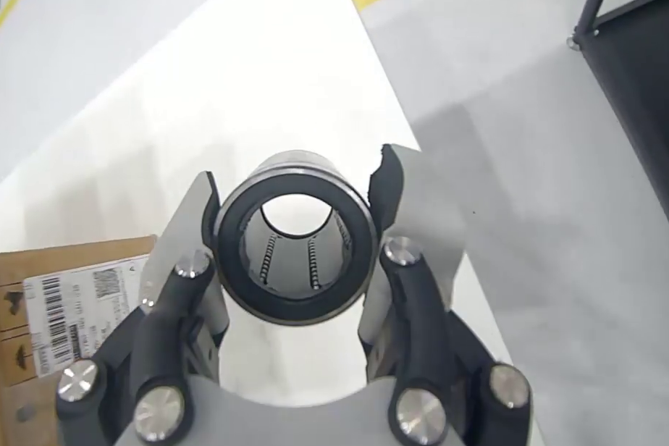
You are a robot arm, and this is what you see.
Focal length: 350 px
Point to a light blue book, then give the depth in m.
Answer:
Not in frame
